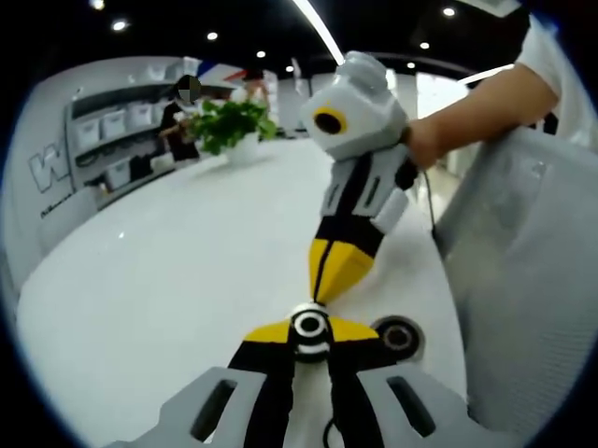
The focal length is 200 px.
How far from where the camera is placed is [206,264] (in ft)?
0.703

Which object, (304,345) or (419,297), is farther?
(419,297)

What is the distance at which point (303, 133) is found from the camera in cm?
185.2

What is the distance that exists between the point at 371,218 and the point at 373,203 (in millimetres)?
12

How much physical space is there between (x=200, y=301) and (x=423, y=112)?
5455 millimetres

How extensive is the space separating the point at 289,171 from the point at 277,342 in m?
0.543

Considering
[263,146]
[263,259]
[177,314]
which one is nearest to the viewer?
[177,314]

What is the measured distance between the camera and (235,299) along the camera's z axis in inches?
6.62

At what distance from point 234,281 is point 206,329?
0.062 m

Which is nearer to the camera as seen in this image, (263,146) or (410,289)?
(410,289)

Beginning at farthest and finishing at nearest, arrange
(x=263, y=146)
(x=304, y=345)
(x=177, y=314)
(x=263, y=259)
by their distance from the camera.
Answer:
1. (x=263, y=146)
2. (x=263, y=259)
3. (x=177, y=314)
4. (x=304, y=345)

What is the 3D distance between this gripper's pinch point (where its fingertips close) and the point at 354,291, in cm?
6.7

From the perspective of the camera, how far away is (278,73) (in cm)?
390.3

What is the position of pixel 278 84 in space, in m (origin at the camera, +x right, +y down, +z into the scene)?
(-0.694, -3.693, 4.073)

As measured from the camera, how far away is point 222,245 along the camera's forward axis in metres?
0.248

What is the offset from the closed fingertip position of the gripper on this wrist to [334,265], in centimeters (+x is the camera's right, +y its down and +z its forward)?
(1.7, -3.3, 2.2)

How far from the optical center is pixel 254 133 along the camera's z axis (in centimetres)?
70.4

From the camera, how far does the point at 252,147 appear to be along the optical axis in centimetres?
73.4

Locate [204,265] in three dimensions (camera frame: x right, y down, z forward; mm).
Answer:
(-122, 44, 213)

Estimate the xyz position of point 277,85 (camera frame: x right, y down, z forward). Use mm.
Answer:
(-715, -3653, 4066)

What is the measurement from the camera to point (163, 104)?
145.1 centimetres

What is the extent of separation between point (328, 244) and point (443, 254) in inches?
6.77

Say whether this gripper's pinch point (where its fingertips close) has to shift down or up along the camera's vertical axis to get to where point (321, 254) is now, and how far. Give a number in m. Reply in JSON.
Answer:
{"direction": "up", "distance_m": 0.039}

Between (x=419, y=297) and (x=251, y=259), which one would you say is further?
(x=251, y=259)

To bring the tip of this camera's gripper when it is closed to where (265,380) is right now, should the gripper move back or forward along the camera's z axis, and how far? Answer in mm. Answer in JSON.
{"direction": "back", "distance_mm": 63}

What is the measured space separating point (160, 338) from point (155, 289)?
0.074m

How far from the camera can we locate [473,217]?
180 mm
